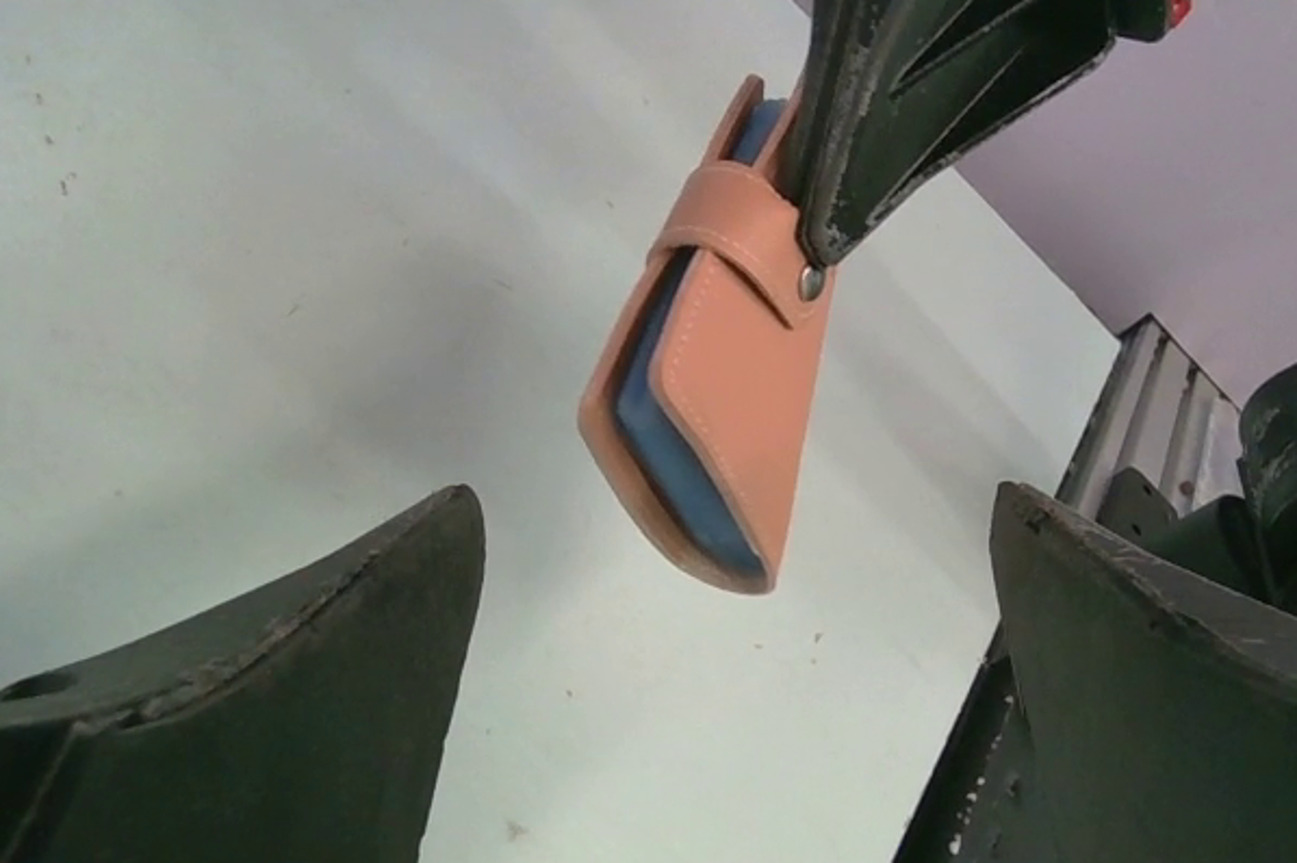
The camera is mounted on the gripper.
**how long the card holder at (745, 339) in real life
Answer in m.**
Probably 0.116 m.

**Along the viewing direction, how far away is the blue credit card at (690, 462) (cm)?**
Depth: 17.9 cm.

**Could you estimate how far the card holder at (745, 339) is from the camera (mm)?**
Its depth is about 187 mm.

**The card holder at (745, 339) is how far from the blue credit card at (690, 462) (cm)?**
2.7 cm or so.

